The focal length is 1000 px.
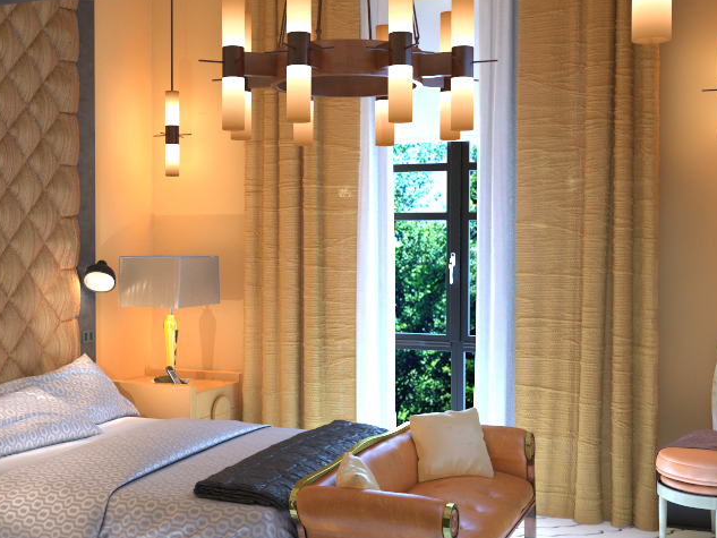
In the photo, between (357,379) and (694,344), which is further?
(357,379)

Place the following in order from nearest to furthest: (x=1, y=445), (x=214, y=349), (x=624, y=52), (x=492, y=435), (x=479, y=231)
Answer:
(x=1, y=445)
(x=492, y=435)
(x=624, y=52)
(x=479, y=231)
(x=214, y=349)

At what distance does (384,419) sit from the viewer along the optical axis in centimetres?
597

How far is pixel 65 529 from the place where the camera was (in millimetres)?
3836

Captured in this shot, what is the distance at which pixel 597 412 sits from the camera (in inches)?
213

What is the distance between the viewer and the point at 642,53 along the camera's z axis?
5.31 m

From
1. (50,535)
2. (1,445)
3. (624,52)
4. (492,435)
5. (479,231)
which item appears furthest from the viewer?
(479,231)

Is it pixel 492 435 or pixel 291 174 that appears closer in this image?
pixel 492 435

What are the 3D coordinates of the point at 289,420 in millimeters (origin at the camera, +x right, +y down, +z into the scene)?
(-416, 912, 6022)

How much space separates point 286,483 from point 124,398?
1.98 m

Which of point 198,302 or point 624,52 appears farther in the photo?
point 198,302

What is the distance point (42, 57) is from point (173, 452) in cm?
235

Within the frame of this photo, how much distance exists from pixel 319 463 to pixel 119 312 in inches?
97.9

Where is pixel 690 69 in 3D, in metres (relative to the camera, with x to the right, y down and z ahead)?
(1.76, -1.06, 5.40)

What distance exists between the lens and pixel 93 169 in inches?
232

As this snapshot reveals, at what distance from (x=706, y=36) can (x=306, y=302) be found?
2642mm

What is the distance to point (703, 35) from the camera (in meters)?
5.37

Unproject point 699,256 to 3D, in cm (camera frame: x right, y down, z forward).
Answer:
(181, -7, 541)

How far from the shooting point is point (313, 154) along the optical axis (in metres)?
5.94

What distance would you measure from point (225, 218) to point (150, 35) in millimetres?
1323

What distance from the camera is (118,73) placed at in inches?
244

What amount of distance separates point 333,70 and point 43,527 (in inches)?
82.0

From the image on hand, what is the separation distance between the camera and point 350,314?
5951 mm
